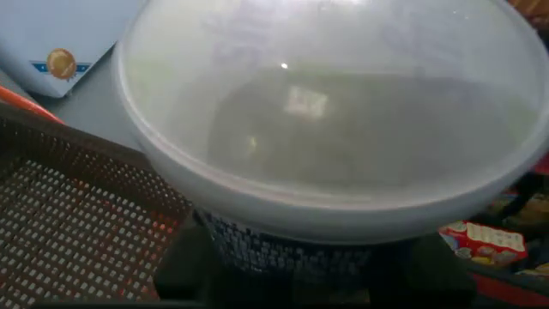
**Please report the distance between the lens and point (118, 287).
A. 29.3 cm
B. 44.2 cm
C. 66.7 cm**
A

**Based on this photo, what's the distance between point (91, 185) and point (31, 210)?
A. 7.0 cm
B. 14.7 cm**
A

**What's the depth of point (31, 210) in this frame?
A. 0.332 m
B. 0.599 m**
A

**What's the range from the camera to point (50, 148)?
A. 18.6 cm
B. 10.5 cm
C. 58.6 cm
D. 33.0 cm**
D

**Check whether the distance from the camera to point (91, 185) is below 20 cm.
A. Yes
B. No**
B

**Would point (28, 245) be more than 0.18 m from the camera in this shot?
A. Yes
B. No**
A

